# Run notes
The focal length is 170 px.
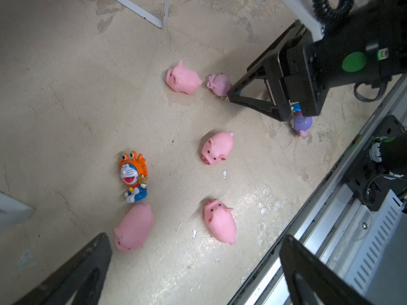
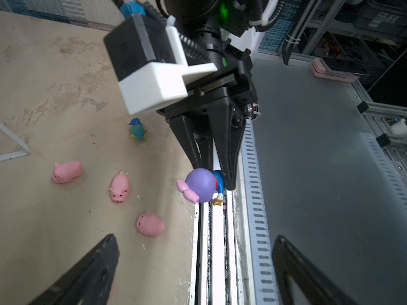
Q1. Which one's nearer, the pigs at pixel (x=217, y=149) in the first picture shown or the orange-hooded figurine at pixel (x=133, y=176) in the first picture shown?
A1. The orange-hooded figurine

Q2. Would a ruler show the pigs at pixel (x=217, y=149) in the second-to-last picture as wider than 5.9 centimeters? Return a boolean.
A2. False

